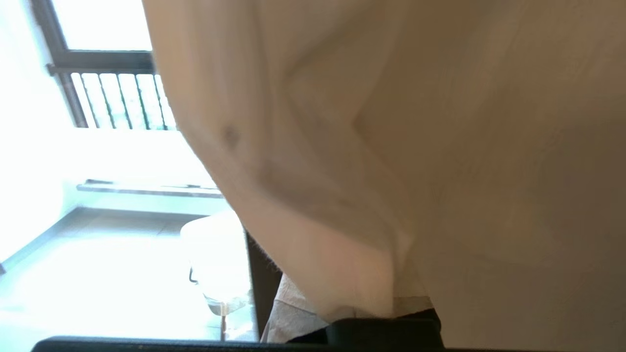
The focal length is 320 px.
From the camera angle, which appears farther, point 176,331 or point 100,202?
point 100,202

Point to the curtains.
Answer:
[391, 147]

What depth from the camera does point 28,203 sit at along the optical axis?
78.85 inches

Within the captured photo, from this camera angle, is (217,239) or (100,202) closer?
(217,239)

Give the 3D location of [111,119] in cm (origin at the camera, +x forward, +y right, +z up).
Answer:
(208.8, -138.2, 43.0)

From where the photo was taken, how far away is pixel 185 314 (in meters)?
1.636

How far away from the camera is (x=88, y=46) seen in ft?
6.349

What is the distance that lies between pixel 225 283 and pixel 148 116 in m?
1.378

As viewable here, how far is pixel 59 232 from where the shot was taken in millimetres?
2189

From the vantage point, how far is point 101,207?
2.369 metres

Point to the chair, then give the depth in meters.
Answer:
[215, 264], 1.396 meters

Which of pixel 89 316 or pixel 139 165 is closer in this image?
pixel 89 316

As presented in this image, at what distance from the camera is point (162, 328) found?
1560 mm

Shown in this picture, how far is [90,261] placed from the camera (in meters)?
1.965

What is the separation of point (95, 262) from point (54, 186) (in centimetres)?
70.1

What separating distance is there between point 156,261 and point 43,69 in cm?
139.8

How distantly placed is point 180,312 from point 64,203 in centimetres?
139.8

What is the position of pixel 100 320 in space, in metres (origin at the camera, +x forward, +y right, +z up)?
(1.596, -1.108, -0.708)

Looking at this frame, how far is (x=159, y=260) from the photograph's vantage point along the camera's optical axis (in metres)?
1.977
